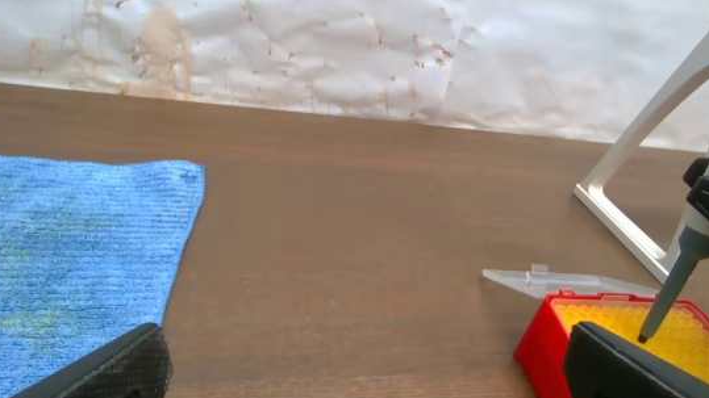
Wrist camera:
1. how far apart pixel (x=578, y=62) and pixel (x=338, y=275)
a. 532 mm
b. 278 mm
a
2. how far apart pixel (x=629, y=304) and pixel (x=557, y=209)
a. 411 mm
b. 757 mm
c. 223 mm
c
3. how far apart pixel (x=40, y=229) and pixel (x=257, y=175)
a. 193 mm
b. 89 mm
a
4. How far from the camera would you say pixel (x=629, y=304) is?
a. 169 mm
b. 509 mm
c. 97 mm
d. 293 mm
d
